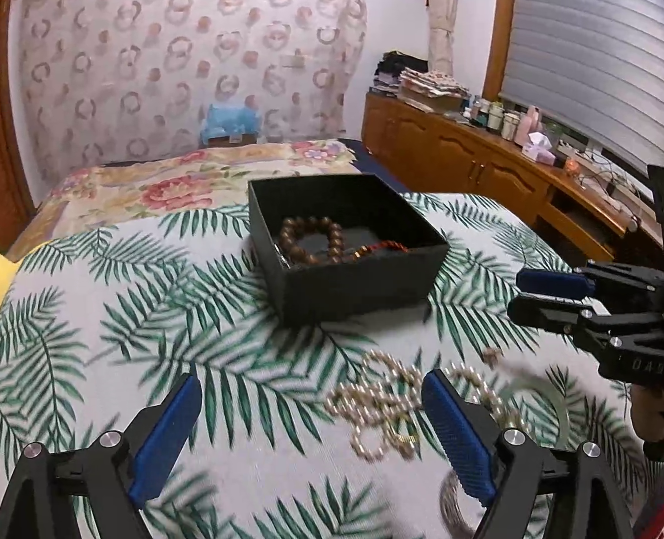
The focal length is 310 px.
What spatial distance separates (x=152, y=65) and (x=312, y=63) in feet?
3.372

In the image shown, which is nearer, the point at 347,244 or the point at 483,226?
the point at 347,244

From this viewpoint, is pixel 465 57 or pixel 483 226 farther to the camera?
pixel 465 57

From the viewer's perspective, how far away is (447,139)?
1.474m

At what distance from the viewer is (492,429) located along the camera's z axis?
7.4cm

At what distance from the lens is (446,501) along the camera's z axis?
0.129 metres

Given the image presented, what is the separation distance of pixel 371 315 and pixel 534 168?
124.5cm

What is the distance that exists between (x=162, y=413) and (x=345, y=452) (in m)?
0.111

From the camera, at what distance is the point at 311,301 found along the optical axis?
0.654 ft

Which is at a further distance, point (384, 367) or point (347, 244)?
point (347, 244)

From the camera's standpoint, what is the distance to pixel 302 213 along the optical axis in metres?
0.293

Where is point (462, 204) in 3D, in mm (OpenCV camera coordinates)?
(193, -98, 419)

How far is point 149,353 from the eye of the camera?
177 mm

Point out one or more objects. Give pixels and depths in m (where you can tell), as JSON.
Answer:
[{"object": "pearl necklace", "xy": [381, 404]}, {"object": "black box", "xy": [353, 272], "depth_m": 0.194}, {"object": "wooden cabinet", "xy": [488, 172], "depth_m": 1.276}, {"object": "floral bedspread", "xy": [193, 187], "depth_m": 0.996}, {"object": "red cord bracelet", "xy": [386, 245]}, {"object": "brown bead bracelet", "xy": [311, 240]}]

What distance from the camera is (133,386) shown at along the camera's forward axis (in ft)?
0.511

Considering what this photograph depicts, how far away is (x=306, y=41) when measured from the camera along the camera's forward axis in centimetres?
160.7

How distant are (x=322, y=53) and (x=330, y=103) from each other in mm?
379

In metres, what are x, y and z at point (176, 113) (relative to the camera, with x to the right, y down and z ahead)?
(-0.958, -1.013, 1.593)
